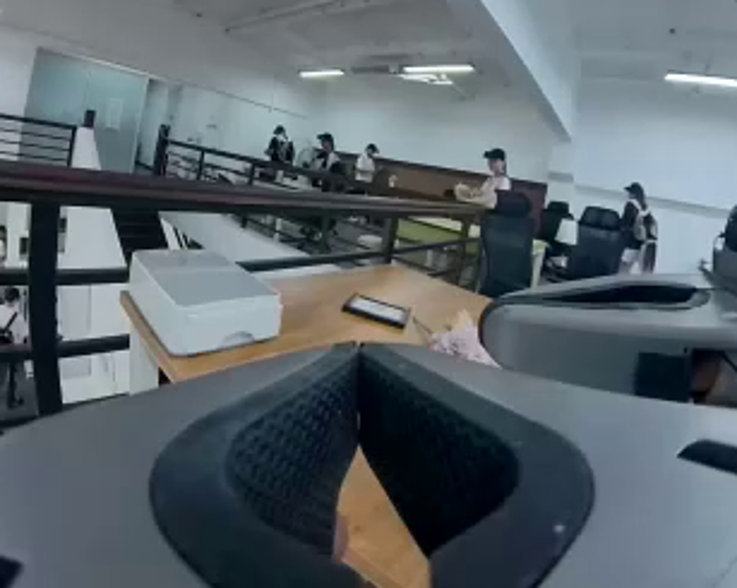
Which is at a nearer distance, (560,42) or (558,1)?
(558,1)

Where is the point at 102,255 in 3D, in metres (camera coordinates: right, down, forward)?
(-2.760, -0.244, 3.293)

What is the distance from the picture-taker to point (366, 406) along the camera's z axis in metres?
0.11

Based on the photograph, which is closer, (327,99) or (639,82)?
(639,82)

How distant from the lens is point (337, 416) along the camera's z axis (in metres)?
0.11

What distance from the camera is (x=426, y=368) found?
0.337 ft

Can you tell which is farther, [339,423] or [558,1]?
[558,1]

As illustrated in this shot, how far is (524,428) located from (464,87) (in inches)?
263.08

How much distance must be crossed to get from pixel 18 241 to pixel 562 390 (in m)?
6.63

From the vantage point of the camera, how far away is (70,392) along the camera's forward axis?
3339 millimetres

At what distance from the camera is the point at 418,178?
6107 millimetres

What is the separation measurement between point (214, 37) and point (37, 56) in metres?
3.03

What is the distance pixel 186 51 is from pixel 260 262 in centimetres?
601.6

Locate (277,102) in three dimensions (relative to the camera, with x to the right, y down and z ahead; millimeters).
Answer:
(-1728, -3512, 5964)

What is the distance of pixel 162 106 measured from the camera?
17.048 ft

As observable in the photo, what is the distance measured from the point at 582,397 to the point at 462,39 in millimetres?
6131

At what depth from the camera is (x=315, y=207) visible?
1177 millimetres

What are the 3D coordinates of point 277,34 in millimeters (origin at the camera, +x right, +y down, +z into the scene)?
(-1717, -4705, 5409)

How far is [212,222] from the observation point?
183.03 inches

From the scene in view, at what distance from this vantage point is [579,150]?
15.646ft

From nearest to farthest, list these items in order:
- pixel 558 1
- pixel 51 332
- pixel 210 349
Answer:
pixel 210 349
pixel 51 332
pixel 558 1

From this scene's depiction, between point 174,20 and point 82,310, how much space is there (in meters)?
4.82

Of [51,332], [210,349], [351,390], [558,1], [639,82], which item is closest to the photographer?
[351,390]
